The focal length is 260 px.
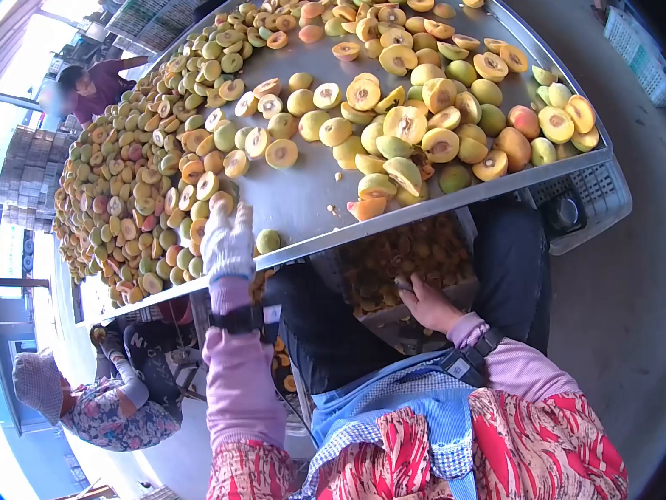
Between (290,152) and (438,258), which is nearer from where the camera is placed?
(290,152)

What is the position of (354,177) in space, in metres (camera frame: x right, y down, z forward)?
(0.038, -0.126, 0.438)

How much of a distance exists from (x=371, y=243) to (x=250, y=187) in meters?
0.32

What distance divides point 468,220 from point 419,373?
12.70 inches

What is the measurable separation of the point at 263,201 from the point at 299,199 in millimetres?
84

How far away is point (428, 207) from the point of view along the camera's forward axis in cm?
33.9

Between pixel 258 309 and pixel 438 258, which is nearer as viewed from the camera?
pixel 258 309

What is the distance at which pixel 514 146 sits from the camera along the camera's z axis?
0.30 metres

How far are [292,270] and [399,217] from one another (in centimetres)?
24.5

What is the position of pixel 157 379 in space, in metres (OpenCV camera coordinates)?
(-0.631, 0.469, 0.701)

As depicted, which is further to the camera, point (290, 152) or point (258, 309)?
point (290, 152)

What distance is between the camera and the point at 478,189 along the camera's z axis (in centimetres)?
31.1

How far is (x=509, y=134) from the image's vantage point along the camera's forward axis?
30.8 cm

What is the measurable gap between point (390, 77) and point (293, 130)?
0.783 feet

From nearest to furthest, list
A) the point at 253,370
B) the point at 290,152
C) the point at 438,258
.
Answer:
the point at 253,370 → the point at 290,152 → the point at 438,258

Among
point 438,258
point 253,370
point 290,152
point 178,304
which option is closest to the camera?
point 253,370

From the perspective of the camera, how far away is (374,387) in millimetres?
352

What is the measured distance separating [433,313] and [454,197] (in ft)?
0.56

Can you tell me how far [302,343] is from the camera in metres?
0.40

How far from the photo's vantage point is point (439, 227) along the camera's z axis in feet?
1.93

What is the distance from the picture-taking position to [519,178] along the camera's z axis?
0.29 metres

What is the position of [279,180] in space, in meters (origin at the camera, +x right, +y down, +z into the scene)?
(-0.105, -0.138, 0.495)

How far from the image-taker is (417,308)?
0.39 metres
